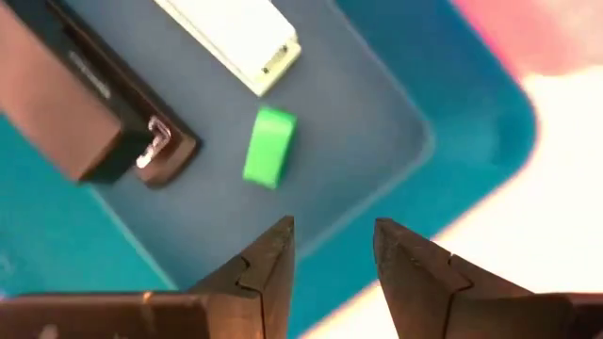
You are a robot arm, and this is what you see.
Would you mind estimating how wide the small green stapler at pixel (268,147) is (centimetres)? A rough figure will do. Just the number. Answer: 2
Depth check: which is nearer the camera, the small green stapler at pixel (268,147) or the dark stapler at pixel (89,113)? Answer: dark stapler
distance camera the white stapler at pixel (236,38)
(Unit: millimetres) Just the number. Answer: 128
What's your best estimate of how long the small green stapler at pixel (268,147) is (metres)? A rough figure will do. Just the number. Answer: 0.04
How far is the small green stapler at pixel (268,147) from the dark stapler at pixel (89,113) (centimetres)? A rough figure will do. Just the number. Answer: 7
